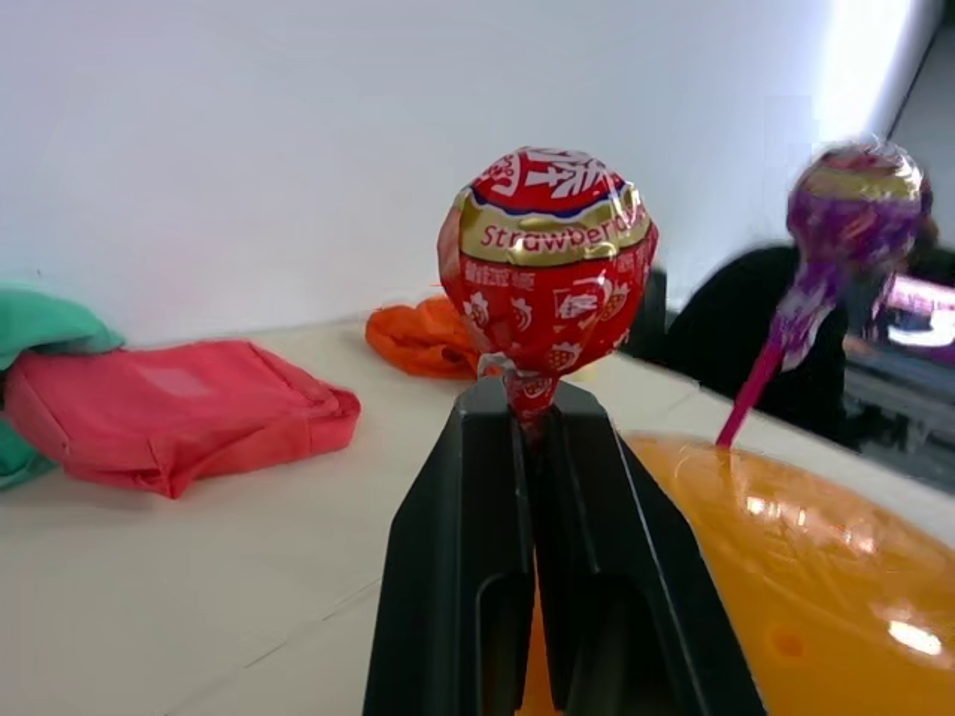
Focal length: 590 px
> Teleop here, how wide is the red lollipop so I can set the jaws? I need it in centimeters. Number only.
2.8
